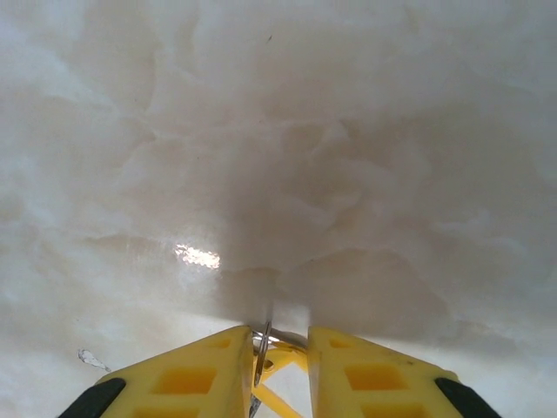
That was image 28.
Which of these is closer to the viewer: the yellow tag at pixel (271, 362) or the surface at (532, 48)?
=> the surface at (532, 48)
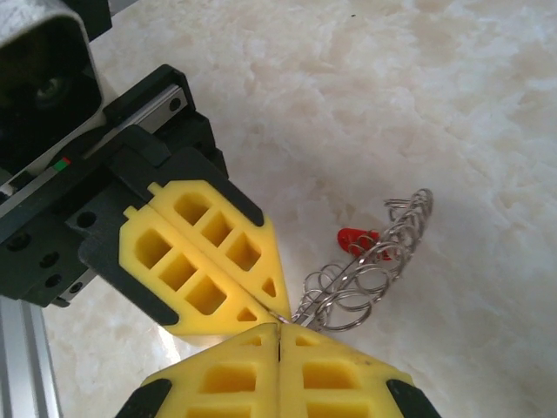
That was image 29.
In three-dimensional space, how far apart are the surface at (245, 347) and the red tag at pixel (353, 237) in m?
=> about 0.195 m
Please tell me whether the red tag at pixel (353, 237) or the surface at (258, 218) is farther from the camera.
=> the red tag at pixel (353, 237)
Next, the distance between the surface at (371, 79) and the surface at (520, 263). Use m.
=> about 0.213 m
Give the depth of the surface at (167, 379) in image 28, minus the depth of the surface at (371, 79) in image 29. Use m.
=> -0.272 m
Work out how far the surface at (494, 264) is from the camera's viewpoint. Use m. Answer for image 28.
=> about 0.088 m
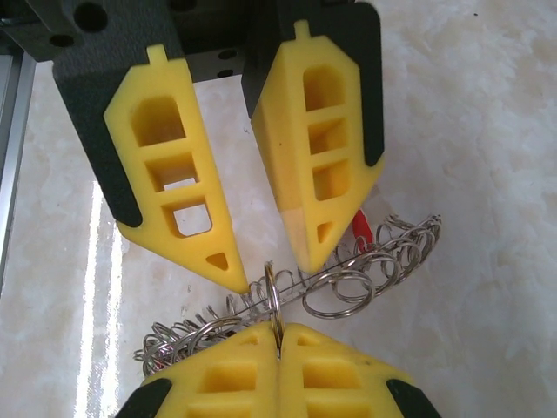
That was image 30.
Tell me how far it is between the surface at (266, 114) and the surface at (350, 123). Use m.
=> about 0.030 m
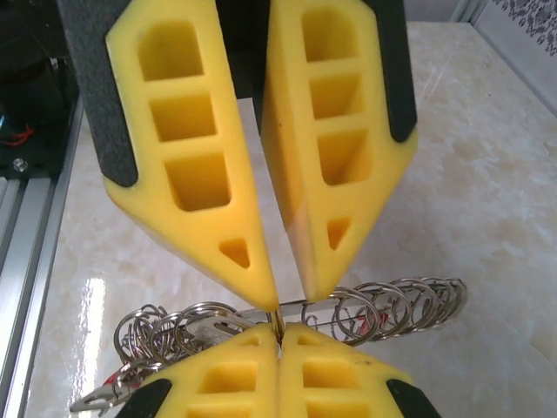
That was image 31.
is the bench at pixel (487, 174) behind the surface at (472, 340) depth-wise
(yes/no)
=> yes
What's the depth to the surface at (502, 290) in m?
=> about 0.355 m
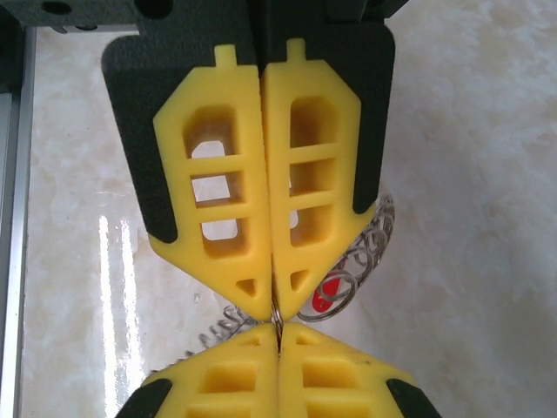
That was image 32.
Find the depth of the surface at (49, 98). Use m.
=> about 0.315 m
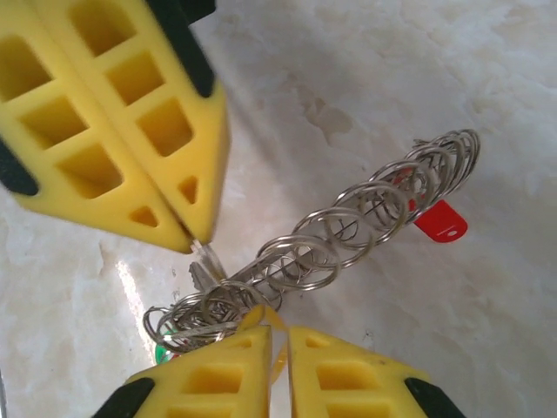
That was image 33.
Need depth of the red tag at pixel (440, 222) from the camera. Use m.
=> about 0.208 m
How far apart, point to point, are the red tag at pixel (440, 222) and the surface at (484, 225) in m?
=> about 0.034 m
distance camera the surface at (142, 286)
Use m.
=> about 0.229 m
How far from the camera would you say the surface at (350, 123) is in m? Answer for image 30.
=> about 0.088 m
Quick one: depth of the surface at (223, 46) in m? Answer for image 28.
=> about 0.079 m
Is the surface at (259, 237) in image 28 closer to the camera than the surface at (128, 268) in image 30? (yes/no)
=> yes
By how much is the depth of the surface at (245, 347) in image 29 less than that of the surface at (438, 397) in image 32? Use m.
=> 0.154 m
